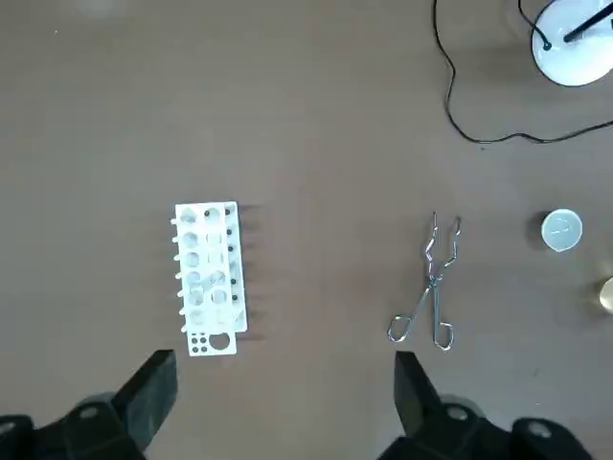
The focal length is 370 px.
How far would I have to move to get from the point at 345,225 to the point at 157,396 in a straight line? Report lengths in centimetres. 50.9 cm
If I'm looking through this camera, how far away is the point at 157,396? Report lengths in centimetres. 12.3 cm
Quick one: depth of the point at 345,225? Report lengths in centimetres. 61.5 cm
